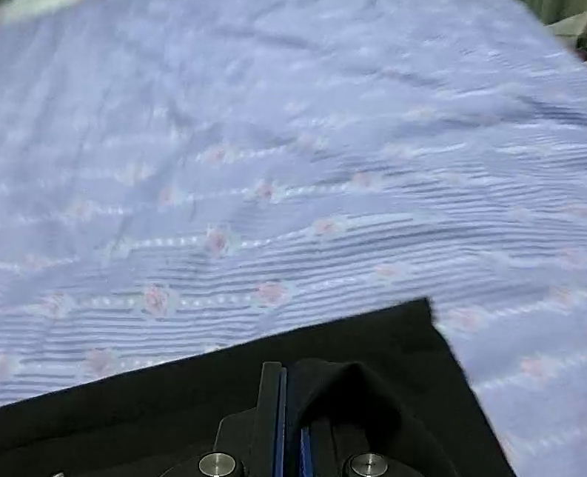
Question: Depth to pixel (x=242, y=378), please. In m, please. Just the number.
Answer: 0.270

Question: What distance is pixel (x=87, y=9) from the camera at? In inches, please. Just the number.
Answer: 33.5

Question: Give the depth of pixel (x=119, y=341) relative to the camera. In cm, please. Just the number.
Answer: 30.0

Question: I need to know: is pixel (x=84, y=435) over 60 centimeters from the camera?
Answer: no

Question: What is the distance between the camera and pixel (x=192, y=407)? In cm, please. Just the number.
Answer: 26.0

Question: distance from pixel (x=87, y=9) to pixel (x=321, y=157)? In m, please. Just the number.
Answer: 0.783

